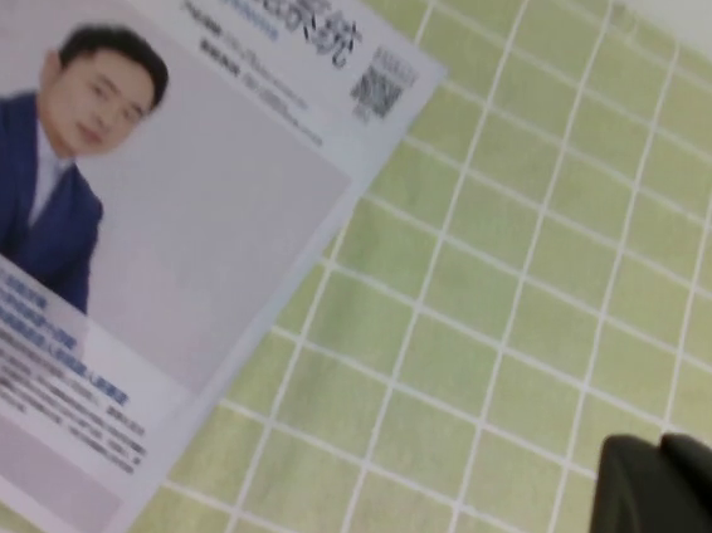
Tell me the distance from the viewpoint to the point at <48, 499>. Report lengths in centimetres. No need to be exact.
~31 centimetres
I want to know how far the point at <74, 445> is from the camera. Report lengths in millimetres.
~318 millimetres
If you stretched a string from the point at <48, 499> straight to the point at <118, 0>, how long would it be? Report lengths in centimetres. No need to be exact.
~23 centimetres
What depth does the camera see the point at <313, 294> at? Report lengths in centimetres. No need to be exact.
~37 centimetres
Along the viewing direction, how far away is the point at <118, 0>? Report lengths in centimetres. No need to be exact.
~37 centimetres
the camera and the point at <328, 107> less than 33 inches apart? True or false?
true
